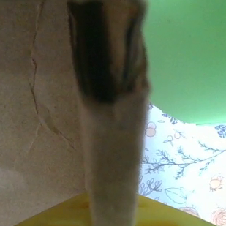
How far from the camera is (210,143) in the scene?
0.311m

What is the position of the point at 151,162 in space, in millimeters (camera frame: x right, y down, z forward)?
(38, 49, 293)

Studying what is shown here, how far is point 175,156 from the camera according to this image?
300 mm

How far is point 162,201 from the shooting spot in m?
0.294

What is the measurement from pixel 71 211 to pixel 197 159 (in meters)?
0.251

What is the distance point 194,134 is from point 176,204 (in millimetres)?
74

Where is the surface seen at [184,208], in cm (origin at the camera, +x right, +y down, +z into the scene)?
(7.4, 9.8, 30.1)

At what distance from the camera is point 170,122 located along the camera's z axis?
299 mm

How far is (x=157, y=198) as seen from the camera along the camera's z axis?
29.3 centimetres

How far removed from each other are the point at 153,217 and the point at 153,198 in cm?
22.8

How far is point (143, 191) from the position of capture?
29.0 cm

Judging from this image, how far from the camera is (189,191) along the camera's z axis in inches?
11.92

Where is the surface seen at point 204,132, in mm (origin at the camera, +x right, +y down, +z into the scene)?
(98, 21, 309)

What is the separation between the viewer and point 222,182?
0.313 m

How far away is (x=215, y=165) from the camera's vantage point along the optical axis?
1.022 ft
